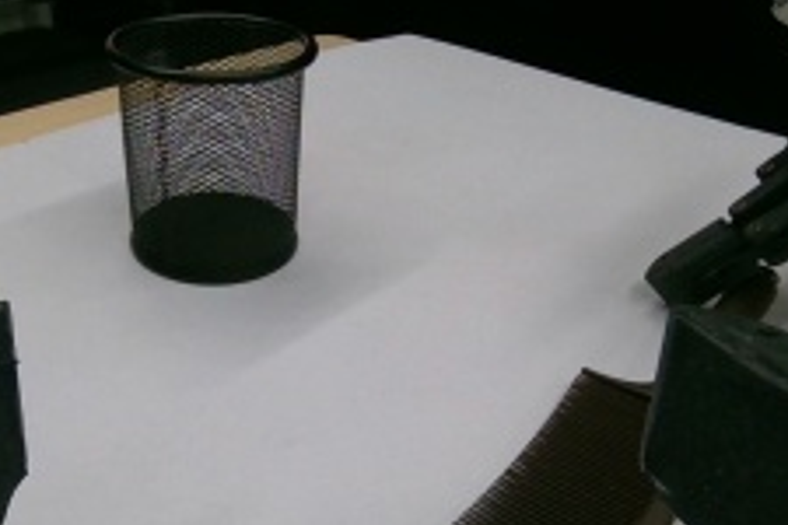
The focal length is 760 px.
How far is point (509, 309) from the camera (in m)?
0.349
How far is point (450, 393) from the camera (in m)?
0.302
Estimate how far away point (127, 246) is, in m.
0.381
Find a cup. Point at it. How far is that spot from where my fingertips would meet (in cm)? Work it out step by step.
Where the fingertips would meet: pixel (354, 356), depth ~ 11.2 cm
Cup: pixel (218, 169), depth ~ 32.1 cm
Forward = object depth - fingertip depth = 32.1 - 11.2 = 20.9 cm
Right of the fingertips ~ -3.9 cm
Down from the fingertips ~ -7.5 cm
Distance = sqrt(forward**2 + right**2 + down**2) = sqrt(20.9**2 + (-3.9)**2 + (-7.5)**2) = 22.5 cm
